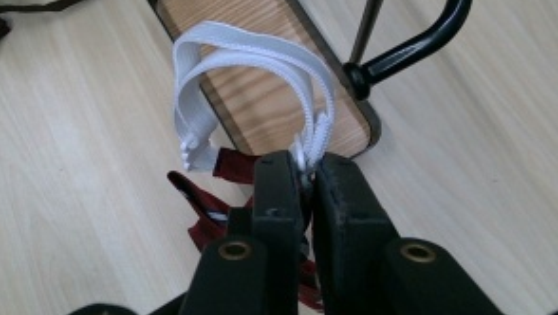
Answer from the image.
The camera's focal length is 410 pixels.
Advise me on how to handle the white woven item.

Grip it firmly and move it slowly so its loop doesn't snag on anything nearby.

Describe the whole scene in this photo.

A dark gripper is closed around a looped white strap with dark red fabric attached to it. Behind it are a wood-patterned board with a dark edge and a curved black bar. Everything is seen against a pale, wood-grained surface.

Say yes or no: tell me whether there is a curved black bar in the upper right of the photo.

Yes, a curved black bar is there.

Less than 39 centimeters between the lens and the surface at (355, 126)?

Yes

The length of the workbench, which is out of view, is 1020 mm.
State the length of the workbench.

The workbench is 1020 mm long.

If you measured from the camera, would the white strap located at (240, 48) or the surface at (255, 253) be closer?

The surface at (255, 253)

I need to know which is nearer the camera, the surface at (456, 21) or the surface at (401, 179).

The surface at (456, 21)

